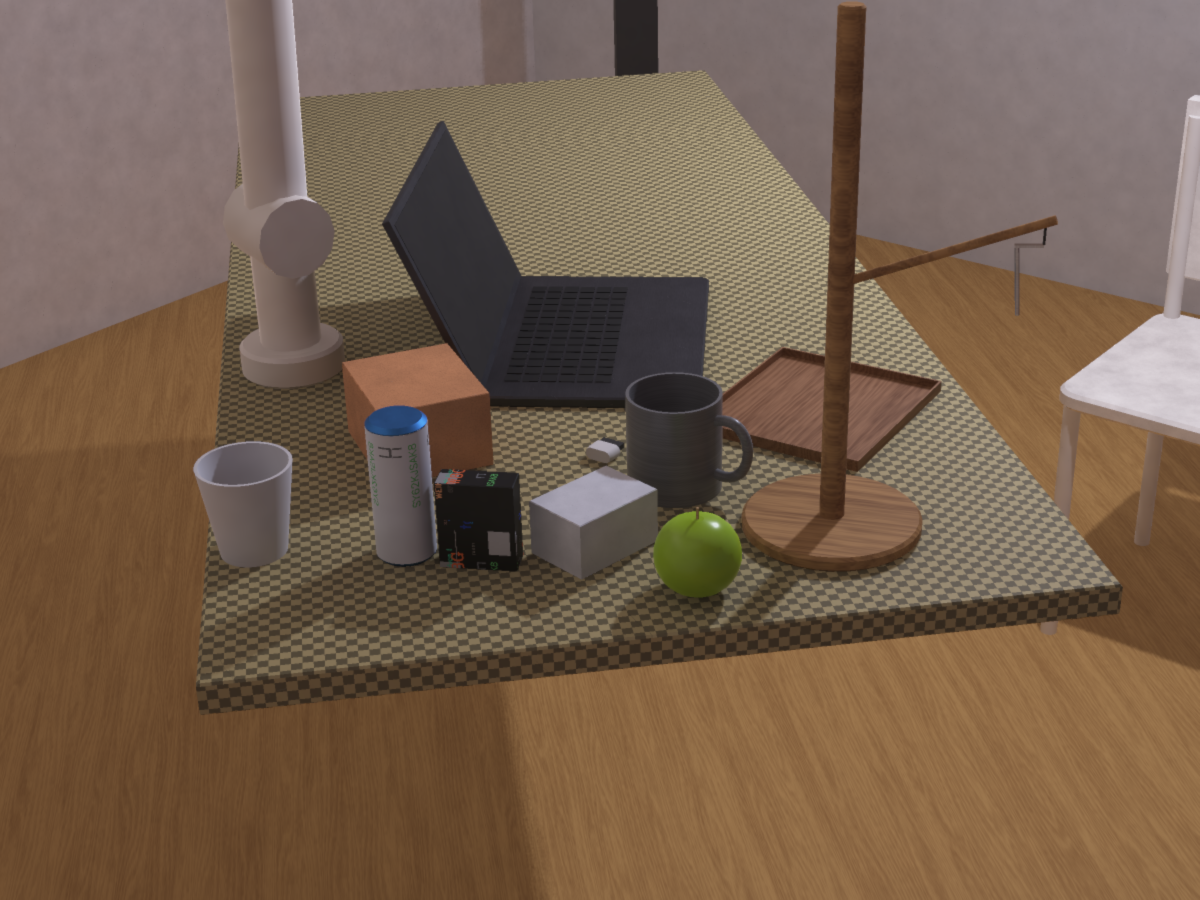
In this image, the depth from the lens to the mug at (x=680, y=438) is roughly 159 cm.
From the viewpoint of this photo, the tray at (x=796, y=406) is 180 cm away.
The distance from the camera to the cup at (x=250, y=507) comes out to 151 cm.
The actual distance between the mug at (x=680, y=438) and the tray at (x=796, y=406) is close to 25 cm.
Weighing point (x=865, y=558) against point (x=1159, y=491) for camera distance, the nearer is point (x=865, y=558).
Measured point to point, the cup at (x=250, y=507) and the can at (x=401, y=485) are 13 cm apart.
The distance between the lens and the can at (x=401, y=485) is 150 cm.
